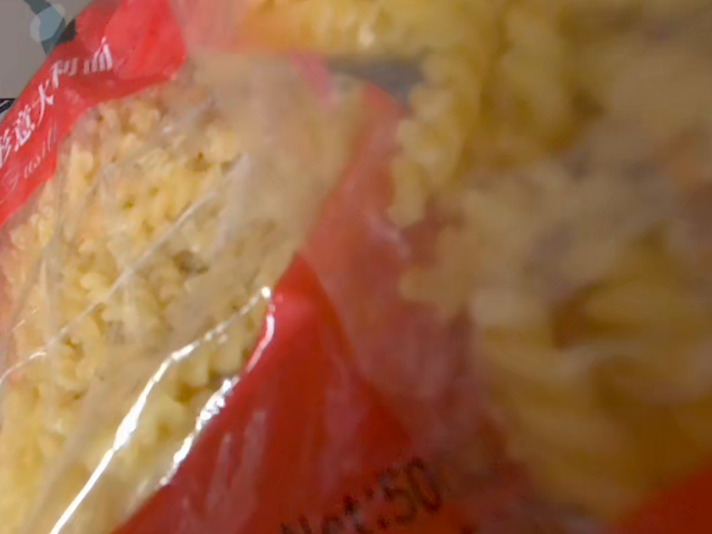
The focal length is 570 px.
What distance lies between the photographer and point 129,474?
8.7cm

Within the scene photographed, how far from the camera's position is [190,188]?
4.04 inches

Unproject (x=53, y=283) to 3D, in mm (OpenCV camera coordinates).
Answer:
(-68, 3, 117)

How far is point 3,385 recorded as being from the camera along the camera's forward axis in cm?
12.0

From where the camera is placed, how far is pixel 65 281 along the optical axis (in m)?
0.113

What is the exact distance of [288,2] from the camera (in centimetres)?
9.9

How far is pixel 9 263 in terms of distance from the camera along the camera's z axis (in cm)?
13.4

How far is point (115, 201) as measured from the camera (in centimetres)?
11.2

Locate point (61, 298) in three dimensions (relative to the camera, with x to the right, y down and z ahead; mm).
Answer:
(-64, 6, 113)

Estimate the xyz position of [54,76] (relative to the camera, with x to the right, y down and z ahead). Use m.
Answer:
(-0.085, -0.052, 0.149)

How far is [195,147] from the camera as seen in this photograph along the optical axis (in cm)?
10.5

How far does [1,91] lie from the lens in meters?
0.381
